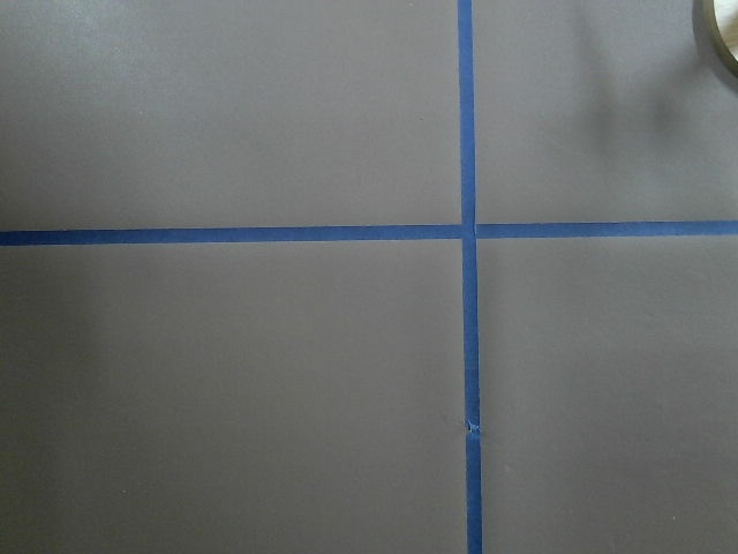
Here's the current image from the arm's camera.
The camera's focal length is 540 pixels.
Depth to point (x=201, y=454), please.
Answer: 0.363 m.
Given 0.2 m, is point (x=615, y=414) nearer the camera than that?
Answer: No.
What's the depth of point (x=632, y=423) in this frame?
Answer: 0.359 m.
